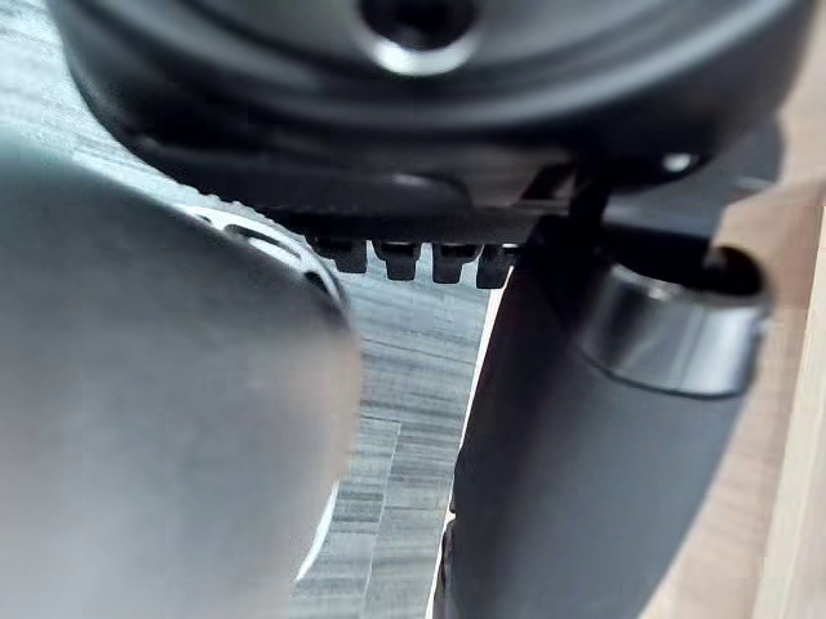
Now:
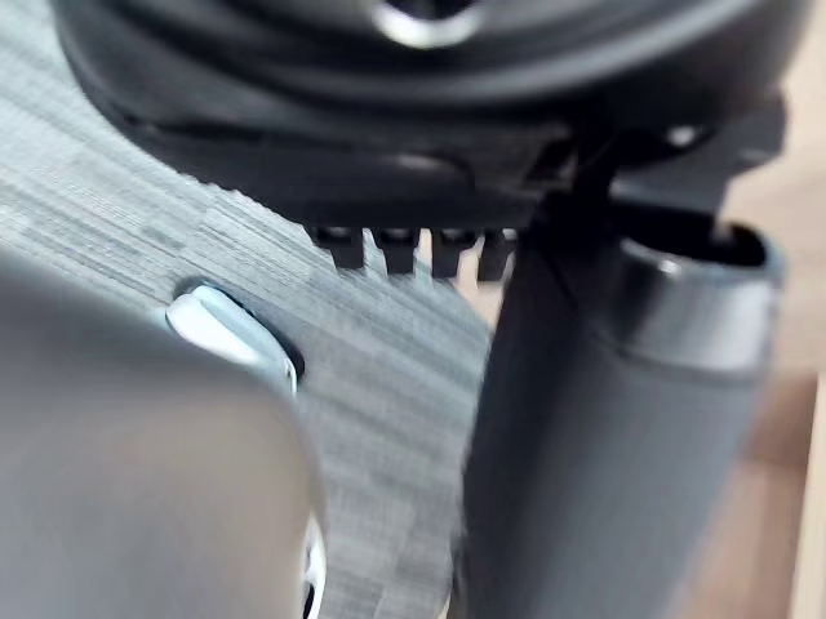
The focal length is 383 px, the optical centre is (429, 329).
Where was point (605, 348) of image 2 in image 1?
on the gripper
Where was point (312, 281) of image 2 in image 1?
hidden
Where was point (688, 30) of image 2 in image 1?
moved
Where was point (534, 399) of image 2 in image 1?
on the gripper
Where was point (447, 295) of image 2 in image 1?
hidden
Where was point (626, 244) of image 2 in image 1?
on the gripper
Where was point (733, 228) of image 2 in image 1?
on the gripper
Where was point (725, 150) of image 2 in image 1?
on the gripper
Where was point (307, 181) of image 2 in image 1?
on the gripper
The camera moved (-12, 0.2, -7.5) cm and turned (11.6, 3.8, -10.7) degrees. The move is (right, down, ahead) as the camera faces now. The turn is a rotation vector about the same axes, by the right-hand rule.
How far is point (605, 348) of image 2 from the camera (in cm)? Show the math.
Match in image 1: it moves with the camera, so can't triangulate
Estimated depth ≈ 3.8 cm
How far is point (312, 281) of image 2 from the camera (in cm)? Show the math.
Match in image 1: hidden, so can't triangulate
Estimated depth ≈ 59.0 cm
